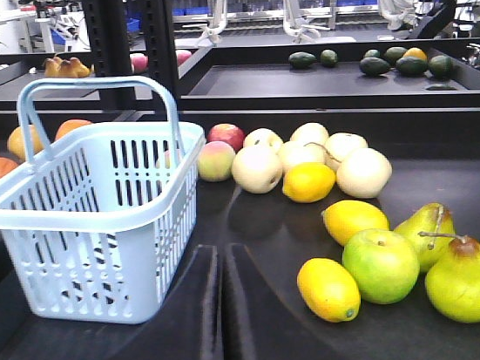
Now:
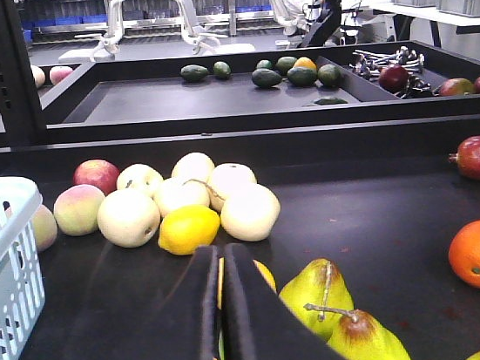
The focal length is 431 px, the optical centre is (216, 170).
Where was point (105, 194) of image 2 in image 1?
[236, 150]
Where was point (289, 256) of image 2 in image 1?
[397, 213]
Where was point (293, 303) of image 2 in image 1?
[405, 236]
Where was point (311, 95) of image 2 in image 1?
[420, 84]
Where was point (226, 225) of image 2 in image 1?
[340, 182]
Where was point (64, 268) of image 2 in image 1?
[204, 202]
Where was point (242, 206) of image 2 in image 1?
[358, 165]
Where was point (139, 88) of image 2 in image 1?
[250, 72]
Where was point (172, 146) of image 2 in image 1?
[288, 117]
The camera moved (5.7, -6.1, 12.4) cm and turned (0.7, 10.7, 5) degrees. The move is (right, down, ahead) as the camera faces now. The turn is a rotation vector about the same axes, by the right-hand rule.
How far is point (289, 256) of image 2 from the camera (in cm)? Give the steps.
Match in image 1: (397, 213)
Lens distortion: small
Corrected for the turn = (397, 213) rotated by (-0.7, -10.7, -5) degrees = (312, 204)
Shift in y = 204 − 256 = -52 px
Pixels from centre = 204 − 170 = 34 px
Depth = (focal length × move down − pixels from centre × move ahead) / shift = (431 × (-6.1) − 34 × 12.4) / (-52) = (-2629.1 − 421.6) / (-52) = -3050.7 / (-52) = 58.7 cm
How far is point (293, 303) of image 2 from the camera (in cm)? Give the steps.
Match in image 1: (405, 236)
Lens distortion: small
Corrected for the turn = (405, 236) rotated by (-0.7, -10.7, -5) degrees = (320, 225)
Shift in y = 225 − 303 = -78 px
Pixels from centre = 225 − 170 = 55 px
Depth = (focal length × move down − pixels from centre × move ahead) / shift = (431 × (-6.1) − 55 × 12.4) / (-78) = (-2629.1 − 682) / (-78) = -3311.1 / (-78) = 42.4 cm
